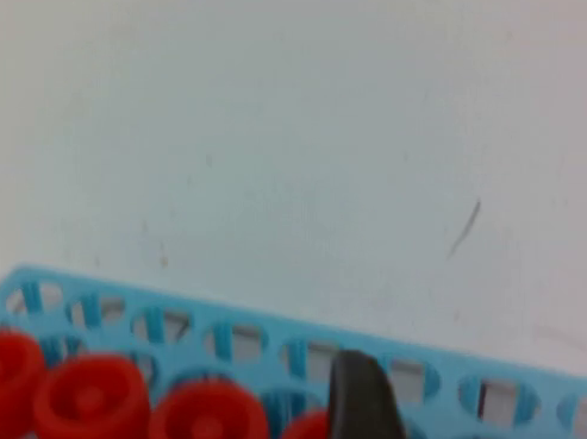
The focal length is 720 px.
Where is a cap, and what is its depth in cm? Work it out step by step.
Position in the image: (91, 403)
Opposite edges: (35, 415), (149, 415)
Size in the image = 149 - 35 = 114 px
Actual size ~ 2.7 cm
Distance from the camera = focal length * actual size / size in the image = 720 * 2.7 / 114 = 17.1 cm
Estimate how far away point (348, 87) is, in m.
0.263
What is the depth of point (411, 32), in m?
0.246
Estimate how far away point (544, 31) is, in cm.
23.0
